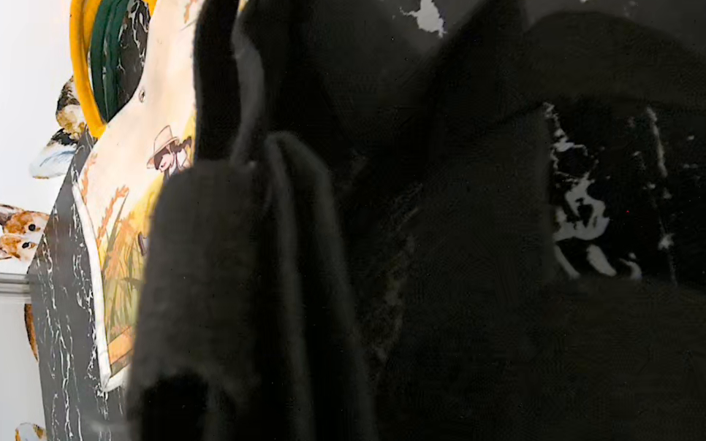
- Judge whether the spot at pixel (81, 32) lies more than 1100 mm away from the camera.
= No.
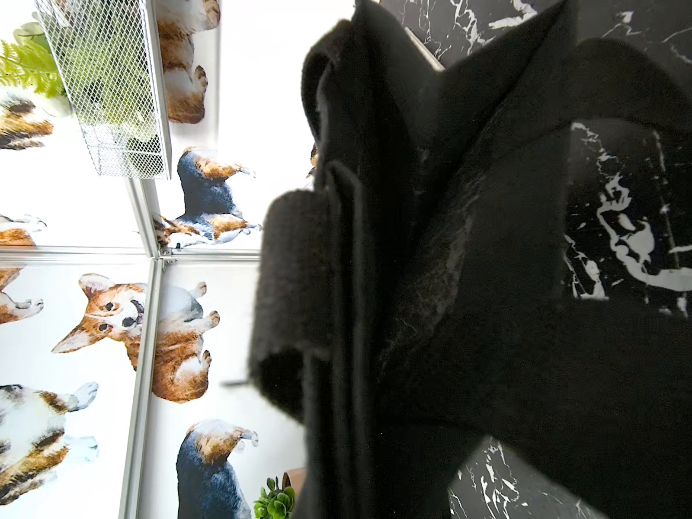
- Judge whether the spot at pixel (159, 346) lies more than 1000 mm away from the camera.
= No.
